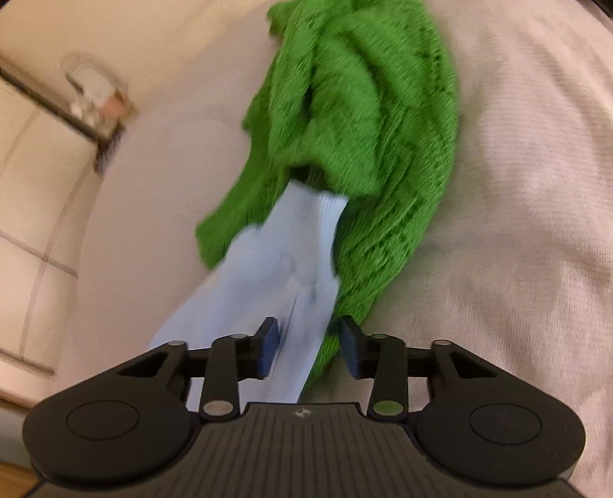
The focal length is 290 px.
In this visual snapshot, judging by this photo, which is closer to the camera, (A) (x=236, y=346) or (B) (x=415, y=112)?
(A) (x=236, y=346)

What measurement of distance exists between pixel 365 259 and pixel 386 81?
0.317 feet

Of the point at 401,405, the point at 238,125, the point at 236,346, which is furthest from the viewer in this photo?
the point at 238,125

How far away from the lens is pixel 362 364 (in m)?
0.092

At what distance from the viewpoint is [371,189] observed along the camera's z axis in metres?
0.132

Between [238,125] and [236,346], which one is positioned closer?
[236,346]

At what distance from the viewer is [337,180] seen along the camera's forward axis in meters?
0.129

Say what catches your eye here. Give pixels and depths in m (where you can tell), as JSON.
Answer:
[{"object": "blurred clear glass", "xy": [92, 92]}, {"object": "crumpled green knitted garment", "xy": [360, 126], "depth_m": 0.131}]

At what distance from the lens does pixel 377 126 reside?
13.1 centimetres

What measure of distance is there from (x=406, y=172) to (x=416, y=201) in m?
0.016

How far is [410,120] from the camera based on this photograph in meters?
0.128

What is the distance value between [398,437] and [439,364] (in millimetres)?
35

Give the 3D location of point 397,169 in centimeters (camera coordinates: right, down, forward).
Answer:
(4.4, -4.4, 13.0)

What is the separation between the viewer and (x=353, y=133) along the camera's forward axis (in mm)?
131

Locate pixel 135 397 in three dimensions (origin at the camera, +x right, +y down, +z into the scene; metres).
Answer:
(-0.042, 0.033, 0.054)

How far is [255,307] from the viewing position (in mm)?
151

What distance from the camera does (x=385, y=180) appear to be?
0.436 ft
